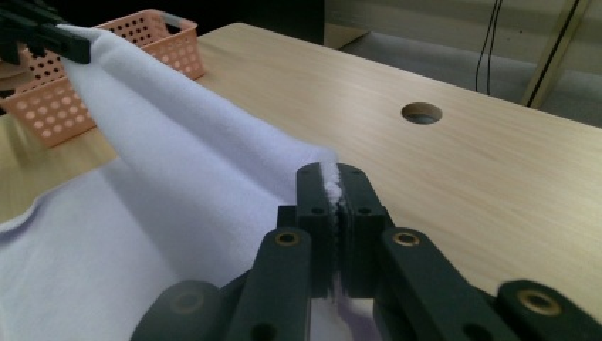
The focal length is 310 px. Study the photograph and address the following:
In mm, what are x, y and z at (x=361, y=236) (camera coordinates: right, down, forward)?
(15, 16, 76)

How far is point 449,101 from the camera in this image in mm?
403

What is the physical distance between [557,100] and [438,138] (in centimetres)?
142.2

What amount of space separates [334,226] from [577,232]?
0.27m

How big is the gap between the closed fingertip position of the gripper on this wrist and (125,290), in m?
0.24

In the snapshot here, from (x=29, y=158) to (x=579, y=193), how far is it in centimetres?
65.0

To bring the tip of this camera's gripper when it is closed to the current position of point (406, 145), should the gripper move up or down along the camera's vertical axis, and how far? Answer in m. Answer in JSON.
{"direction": "up", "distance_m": 0.034}

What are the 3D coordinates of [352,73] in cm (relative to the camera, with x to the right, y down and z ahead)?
(8.3, -15.4, 49.0)

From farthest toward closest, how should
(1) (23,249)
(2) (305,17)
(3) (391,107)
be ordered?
(2) (305,17)
(3) (391,107)
(1) (23,249)

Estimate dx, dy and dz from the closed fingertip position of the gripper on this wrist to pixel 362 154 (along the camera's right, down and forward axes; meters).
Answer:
(0.061, -0.024, 0.236)

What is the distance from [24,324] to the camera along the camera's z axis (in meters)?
0.25

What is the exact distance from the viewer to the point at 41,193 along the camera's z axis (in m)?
0.37

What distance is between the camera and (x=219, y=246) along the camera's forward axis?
281mm

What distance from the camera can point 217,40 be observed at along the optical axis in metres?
0.68

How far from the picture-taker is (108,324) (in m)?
0.24

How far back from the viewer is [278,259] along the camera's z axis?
0.203 feet

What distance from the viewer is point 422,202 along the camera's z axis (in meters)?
0.29

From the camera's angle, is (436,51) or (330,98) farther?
(436,51)

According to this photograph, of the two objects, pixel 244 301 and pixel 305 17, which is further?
pixel 305 17

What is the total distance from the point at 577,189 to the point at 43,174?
23.55 inches

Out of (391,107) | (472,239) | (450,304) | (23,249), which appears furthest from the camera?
(391,107)

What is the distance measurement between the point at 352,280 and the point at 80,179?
0.41 m

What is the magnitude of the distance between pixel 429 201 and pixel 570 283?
113 mm

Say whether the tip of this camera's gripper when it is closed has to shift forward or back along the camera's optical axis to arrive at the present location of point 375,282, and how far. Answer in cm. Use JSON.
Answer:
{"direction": "back", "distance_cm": 3.6}

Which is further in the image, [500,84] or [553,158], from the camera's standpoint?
[500,84]

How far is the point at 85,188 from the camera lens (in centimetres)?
36.5

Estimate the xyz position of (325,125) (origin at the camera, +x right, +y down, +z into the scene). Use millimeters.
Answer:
(32, -57, 396)
